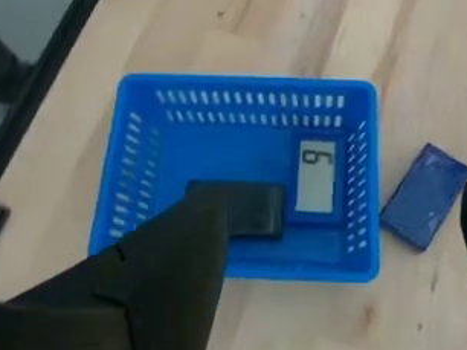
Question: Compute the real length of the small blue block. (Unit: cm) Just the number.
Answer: 5.9

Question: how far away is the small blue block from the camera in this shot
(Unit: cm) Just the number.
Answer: 30.6

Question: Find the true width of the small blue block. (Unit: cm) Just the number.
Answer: 3.4

